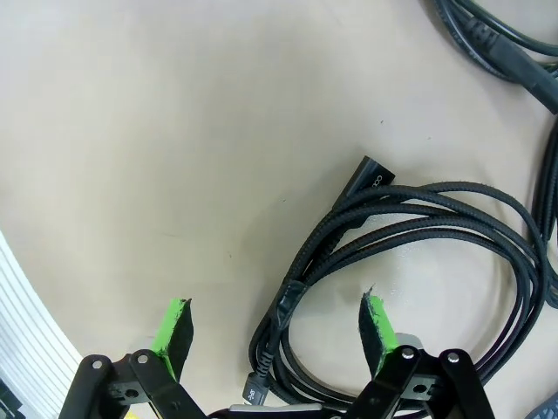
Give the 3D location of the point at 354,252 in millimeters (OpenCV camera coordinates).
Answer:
(35, 17, 143)

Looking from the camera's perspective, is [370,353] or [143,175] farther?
[143,175]

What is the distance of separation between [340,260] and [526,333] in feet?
0.448

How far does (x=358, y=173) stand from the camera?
0.138 m

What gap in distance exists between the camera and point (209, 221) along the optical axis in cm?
15.7

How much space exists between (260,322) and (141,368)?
0.277 feet

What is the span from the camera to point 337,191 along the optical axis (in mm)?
150

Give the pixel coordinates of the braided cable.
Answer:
[314,249]

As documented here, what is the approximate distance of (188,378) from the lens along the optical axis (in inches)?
7.45

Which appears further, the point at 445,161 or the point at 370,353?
the point at 445,161

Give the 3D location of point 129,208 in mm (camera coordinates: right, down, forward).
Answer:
(-81, -5, 158)

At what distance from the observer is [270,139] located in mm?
145

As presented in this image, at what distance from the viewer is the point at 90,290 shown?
0.573ft

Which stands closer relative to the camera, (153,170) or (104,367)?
(104,367)

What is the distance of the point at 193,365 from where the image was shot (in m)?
0.185

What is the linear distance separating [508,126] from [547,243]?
7.6cm

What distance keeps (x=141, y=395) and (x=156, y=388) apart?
1.6 cm

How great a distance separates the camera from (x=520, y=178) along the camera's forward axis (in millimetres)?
142
